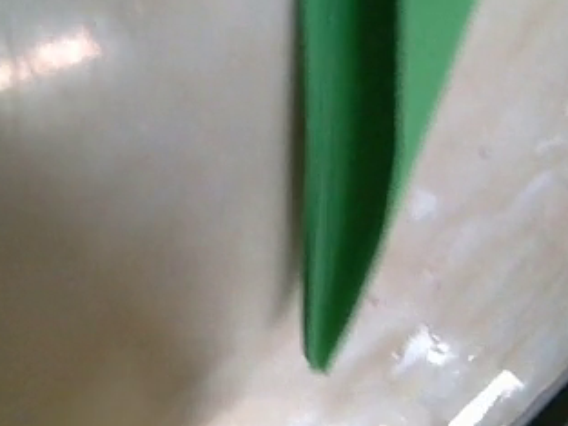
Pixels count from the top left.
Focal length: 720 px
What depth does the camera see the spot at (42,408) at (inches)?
The spot at (42,408) sits about 2.8 in away.

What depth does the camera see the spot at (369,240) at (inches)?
The spot at (369,240) sits about 3.4 in away.

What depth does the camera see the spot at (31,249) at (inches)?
The spot at (31,249) sits about 2.4 in away.

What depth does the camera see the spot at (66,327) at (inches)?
The spot at (66,327) sits about 2.7 in away.

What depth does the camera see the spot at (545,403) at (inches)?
The spot at (545,403) sits about 11.4 in away.

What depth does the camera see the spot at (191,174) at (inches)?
The spot at (191,174) sits about 2.8 in away.

